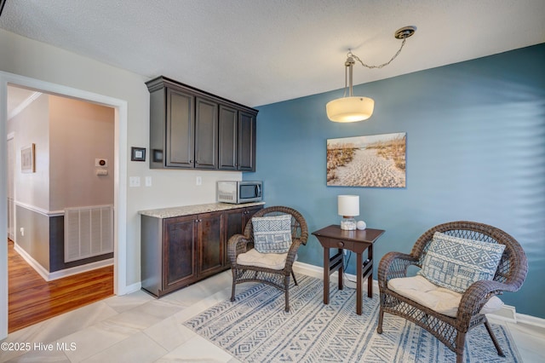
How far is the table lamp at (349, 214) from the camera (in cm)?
265.6
